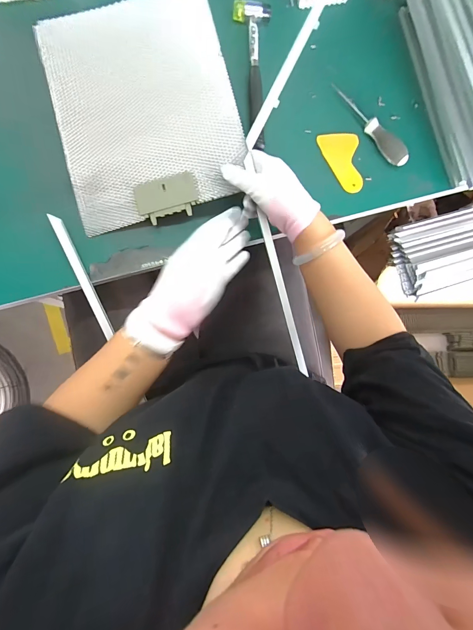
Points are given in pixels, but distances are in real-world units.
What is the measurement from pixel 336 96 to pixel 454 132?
0.197m

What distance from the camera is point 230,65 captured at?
1.594ft

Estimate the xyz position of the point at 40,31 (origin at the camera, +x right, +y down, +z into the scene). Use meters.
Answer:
(-0.286, -0.413, 0.447)

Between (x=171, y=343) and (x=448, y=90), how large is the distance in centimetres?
57.8

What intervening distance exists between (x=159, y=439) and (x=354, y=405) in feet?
0.643

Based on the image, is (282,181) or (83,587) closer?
(83,587)

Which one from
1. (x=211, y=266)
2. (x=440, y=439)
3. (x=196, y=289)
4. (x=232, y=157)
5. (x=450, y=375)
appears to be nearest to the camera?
(x=440, y=439)

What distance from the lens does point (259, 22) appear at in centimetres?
50.2

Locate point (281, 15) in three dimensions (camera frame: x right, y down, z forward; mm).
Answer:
(74, -499, 509)

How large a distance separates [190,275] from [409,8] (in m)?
0.607

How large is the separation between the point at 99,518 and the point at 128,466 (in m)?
0.048

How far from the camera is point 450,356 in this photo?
3.520 feet

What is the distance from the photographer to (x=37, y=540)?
0.608ft

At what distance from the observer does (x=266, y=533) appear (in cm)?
22.2

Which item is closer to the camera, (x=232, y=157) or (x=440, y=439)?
(x=440, y=439)

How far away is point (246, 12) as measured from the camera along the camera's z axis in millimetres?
486

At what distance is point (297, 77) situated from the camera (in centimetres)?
50.3

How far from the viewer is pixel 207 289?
361 mm

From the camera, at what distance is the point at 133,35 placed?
1.458 ft

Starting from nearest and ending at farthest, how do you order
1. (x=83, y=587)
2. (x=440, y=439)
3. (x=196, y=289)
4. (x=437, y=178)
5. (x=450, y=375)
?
(x=83, y=587)
(x=440, y=439)
(x=196, y=289)
(x=437, y=178)
(x=450, y=375)

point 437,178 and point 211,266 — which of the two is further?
point 437,178

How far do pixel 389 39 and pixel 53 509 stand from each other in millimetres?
816

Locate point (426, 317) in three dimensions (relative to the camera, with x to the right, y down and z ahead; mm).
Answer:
(725, 9, 1166)
